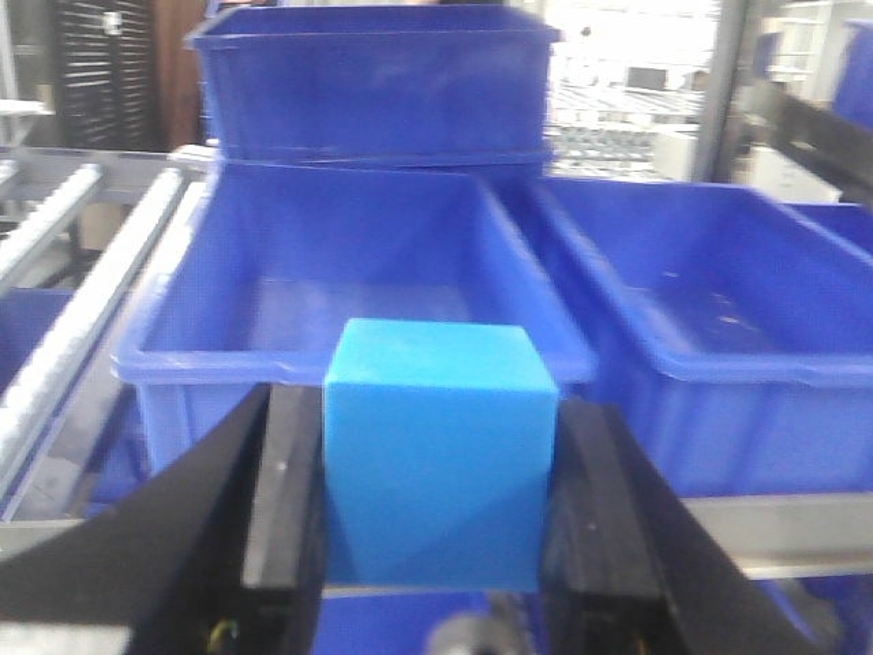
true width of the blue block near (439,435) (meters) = 0.035
